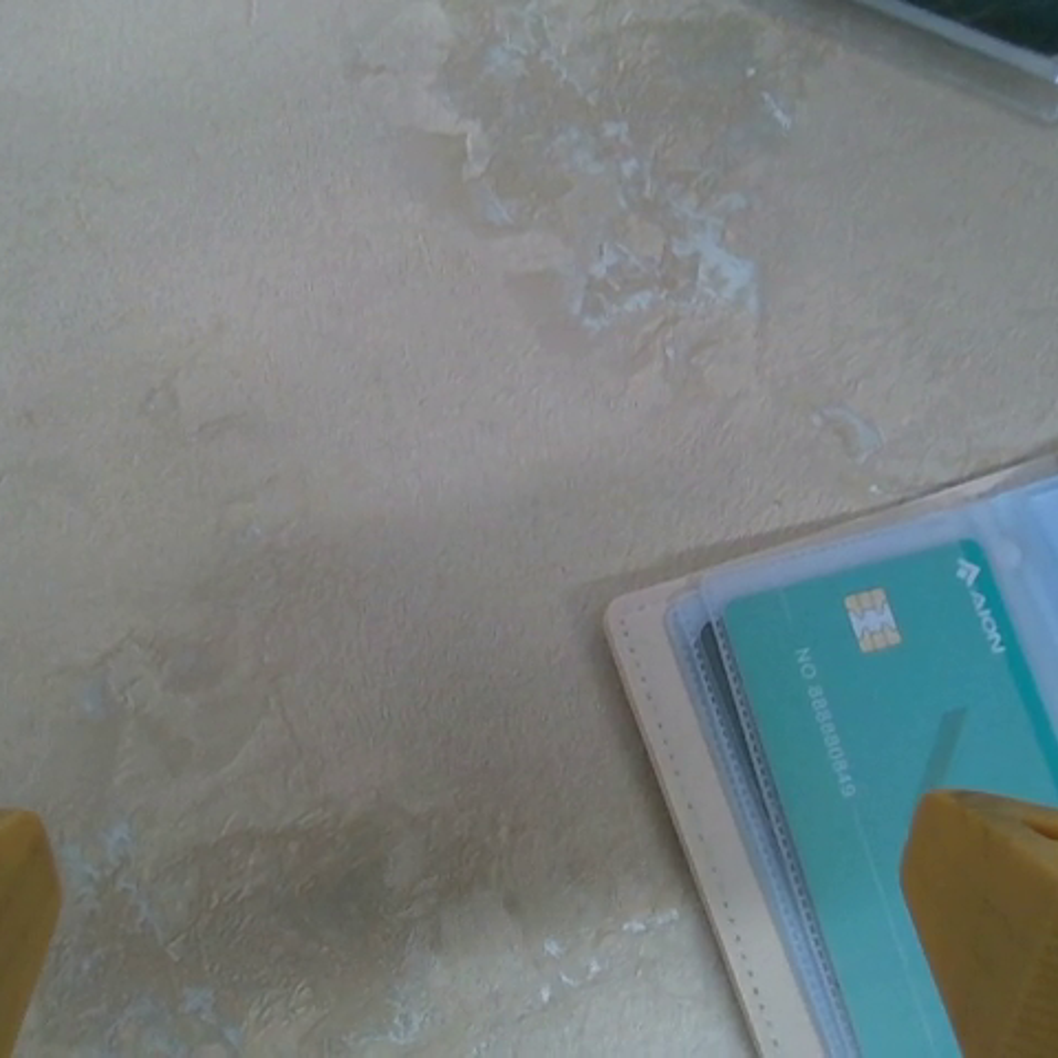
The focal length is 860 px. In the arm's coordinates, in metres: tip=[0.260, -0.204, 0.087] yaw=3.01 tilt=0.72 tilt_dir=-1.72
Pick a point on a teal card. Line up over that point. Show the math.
Teal card: pixel (880, 741)
Going straight down, the gripper lands at: (463, 803)
Gap right in the picture ≈ 0.076 m
Gap up in the picture ≈ 0.012 m
Picture right, in the arm's axes = (cos(yaw), sin(yaw)) = (cos(3.01), sin(3.01)) = (-0.991, 0.131)
Picture up, in the arm's axes = (-sin(yaw), cos(yaw)) = (-0.131, -0.991)
Move = gap right · picture right + gap up · picture up = 0.076 · (-0.991, 0.131) + 0.012 · (-0.131, -0.991) = (-0.077, -0.002) m
Goal = tip + move = (0.260, -0.204) + (-0.077, -0.002) = (0.183, -0.206) m
Length of the move = √((-0.077)² + (-0.002)²) = 0.077 m
Lined up before the move (within 0.02 m)? 0.077 ≥ 0.02, so no
